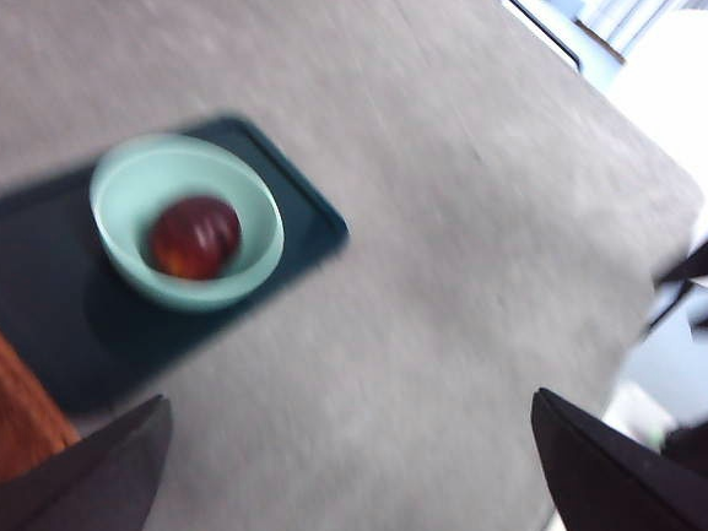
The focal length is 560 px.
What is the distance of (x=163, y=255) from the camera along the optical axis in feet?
1.229

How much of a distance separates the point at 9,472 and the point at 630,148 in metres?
0.832

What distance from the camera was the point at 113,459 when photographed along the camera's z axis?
0.097 metres

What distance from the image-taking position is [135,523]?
4.17 inches

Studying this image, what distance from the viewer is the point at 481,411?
1.475 feet

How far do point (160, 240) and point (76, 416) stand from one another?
0.393 feet

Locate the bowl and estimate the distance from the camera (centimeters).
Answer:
(124, 177), 37.5 centimeters

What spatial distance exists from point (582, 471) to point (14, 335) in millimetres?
344

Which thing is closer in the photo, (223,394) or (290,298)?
(223,394)

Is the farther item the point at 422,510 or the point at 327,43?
the point at 327,43

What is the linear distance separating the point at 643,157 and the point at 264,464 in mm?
722

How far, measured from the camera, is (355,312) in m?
0.455

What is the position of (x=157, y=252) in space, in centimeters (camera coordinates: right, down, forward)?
(-13.3, -0.9, 37.8)

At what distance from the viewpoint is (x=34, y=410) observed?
26.6 centimetres

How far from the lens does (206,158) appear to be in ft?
1.350

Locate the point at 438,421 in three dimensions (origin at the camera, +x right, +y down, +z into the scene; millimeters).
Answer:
(65, 120, 428)

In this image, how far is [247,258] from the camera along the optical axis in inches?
16.12

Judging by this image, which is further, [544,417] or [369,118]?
[369,118]
